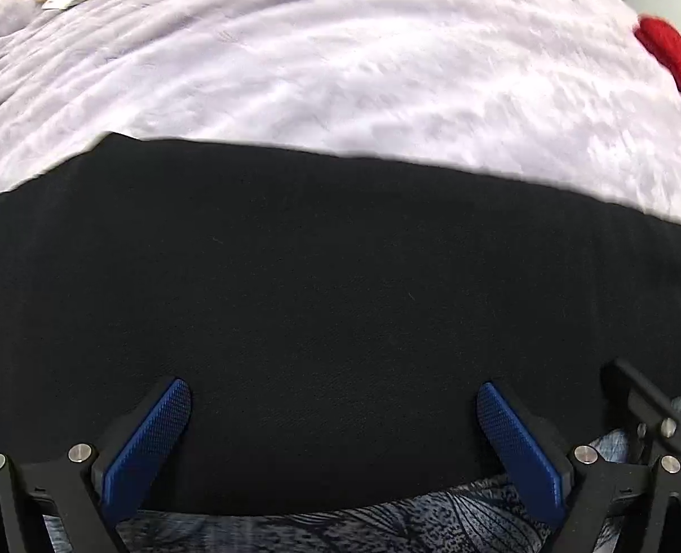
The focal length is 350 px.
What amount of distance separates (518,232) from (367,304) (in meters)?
0.079

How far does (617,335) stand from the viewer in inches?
4.99

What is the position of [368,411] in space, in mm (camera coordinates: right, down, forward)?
(10, 45, 112)

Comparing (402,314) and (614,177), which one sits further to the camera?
(614,177)

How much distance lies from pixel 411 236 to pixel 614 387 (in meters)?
0.116

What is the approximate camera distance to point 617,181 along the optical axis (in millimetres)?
182

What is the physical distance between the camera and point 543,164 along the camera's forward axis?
0.588 feet

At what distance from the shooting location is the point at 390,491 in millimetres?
100

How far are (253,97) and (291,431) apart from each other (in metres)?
0.195

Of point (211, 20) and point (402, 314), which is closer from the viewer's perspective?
point (402, 314)

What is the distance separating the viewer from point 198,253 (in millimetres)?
130

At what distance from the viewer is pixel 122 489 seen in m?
0.057

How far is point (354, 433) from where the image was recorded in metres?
0.108

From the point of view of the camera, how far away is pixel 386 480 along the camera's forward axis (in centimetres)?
10.1

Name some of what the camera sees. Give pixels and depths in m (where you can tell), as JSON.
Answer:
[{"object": "purple blanket", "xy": [330, 41], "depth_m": 0.233}, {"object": "black pants", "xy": [318, 301], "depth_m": 0.127}, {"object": "blue leaf-print cloth", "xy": [357, 542]}]

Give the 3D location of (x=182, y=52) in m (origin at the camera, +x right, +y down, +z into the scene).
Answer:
(-0.130, -0.188, 0.226)

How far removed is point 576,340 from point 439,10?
1.081ft

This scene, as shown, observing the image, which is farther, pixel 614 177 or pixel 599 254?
pixel 614 177
